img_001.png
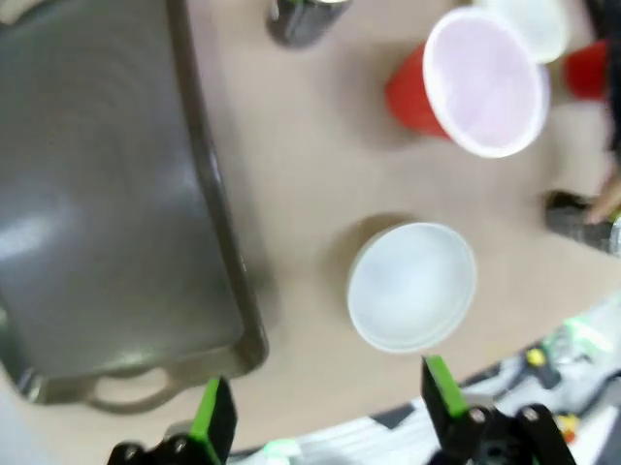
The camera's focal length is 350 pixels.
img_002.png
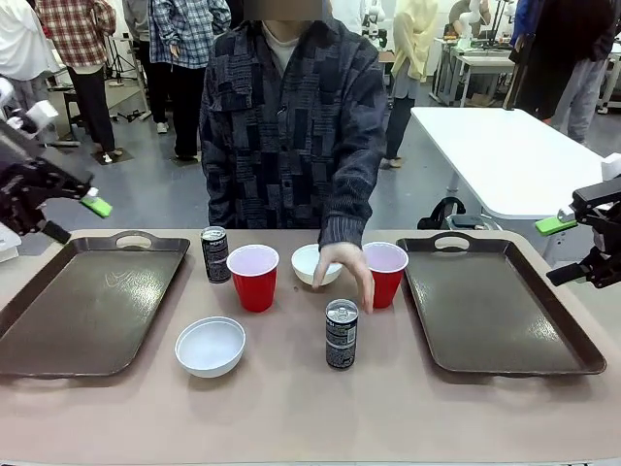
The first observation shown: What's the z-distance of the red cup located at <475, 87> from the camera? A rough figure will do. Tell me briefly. Approximately 196 mm.
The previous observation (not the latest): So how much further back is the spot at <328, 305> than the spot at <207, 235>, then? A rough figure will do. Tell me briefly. 51 mm more distance.
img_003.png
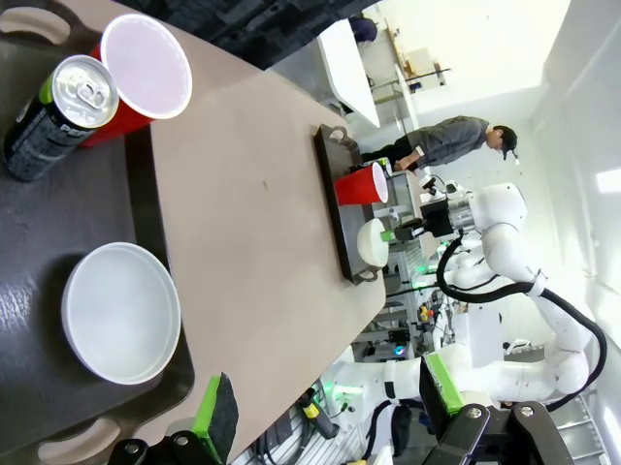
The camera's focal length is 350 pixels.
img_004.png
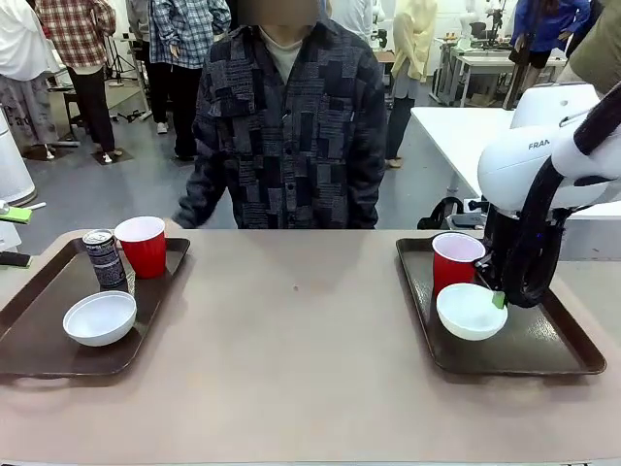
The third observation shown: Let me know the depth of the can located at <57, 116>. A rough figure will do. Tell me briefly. Roughly 177 mm from the viewpoint.
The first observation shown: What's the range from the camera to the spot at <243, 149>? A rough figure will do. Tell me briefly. Depth: 269 mm.
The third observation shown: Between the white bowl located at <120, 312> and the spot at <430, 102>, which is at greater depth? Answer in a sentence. The spot at <430, 102>, it's more distant.
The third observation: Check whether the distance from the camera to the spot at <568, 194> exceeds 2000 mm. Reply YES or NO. YES
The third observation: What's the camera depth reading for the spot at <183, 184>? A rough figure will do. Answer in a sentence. I'd estimate 426 mm.
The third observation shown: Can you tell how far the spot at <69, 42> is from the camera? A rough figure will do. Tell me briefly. 265 mm.
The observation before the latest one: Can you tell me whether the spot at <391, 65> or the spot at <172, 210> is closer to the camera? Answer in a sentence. It looks like the spot at <172, 210> is nearer.
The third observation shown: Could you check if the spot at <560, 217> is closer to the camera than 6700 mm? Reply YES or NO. YES
